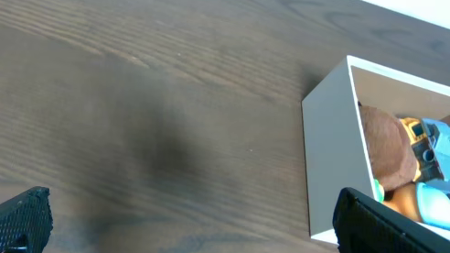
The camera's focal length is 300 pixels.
Q1. gripper to the brown plush toy at (392, 159): go left or go right? Answer in a sentence.
A1. To center on the brown plush toy at (392, 159), the arm must translate right.

Q2. What's the approach-axis offset to the brown plush toy at (392, 159) from the fingertips? In cm, please. Answer in a sentence.
A2. The brown plush toy at (392, 159) lies ahead of the gripper tips, along the gripper axis, by 17.4 centimeters.

